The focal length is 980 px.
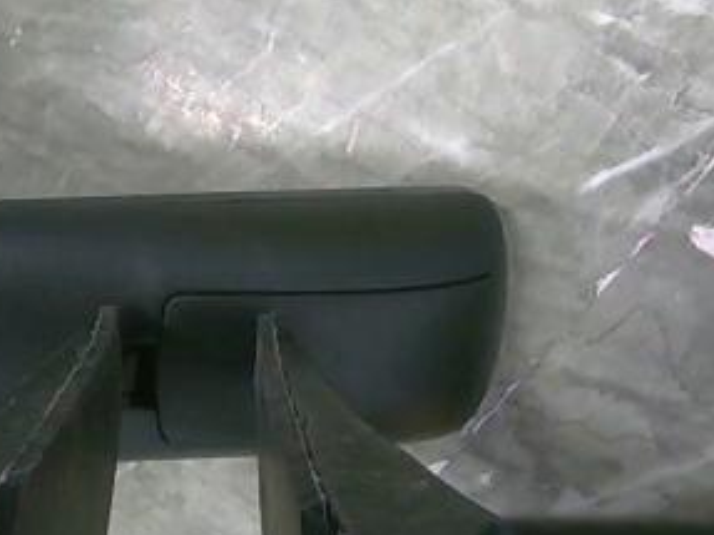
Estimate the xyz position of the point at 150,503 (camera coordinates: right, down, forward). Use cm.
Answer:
(-4.7, 5.3, 21.8)

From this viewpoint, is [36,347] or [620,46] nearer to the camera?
[36,347]

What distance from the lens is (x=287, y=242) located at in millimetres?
157

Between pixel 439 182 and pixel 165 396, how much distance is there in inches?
2.67

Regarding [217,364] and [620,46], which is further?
[620,46]

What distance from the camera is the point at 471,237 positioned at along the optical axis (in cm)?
16.8

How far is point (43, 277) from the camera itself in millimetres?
146

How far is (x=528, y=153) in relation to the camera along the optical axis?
0.183m

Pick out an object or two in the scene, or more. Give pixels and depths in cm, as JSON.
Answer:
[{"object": "cover", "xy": [207, 367], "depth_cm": 15.3}]

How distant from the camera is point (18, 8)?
0.201 meters

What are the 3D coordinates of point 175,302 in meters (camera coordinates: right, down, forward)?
(-0.028, 0.005, 0.150)

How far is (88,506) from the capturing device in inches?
4.51

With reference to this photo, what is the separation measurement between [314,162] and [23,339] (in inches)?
2.78

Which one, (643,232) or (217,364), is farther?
(643,232)

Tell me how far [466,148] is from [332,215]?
0.036 m

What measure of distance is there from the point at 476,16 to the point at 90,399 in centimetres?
10.3

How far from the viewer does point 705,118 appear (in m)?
0.175

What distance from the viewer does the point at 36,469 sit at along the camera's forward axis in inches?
3.43
